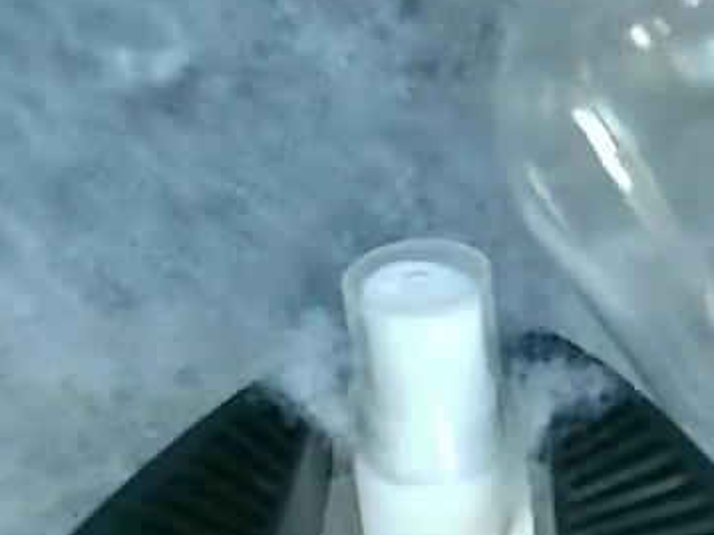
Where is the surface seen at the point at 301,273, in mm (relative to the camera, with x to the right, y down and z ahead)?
(-8, 1, 128)

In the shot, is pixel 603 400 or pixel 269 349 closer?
pixel 603 400

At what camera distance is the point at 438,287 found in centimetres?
10.7

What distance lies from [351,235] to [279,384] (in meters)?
0.023

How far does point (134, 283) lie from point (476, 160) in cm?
5.2

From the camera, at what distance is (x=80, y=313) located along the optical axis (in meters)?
0.133

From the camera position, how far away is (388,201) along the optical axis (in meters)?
0.122

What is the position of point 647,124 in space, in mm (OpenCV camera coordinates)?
(38, -19, 115)

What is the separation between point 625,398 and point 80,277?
7.7cm

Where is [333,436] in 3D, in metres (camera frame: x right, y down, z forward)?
(-0.003, 0.022, 0.119)

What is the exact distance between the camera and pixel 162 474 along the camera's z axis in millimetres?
105

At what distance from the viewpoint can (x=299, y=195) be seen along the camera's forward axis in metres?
0.123

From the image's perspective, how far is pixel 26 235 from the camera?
129 mm

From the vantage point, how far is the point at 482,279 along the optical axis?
0.107 metres

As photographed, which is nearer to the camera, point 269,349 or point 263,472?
point 263,472

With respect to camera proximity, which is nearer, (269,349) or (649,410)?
(649,410)

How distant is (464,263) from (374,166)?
0.021 m

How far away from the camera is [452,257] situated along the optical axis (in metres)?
0.111

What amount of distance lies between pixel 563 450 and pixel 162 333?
6.1cm

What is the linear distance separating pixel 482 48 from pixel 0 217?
0.233 ft

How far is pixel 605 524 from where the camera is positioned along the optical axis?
94 mm
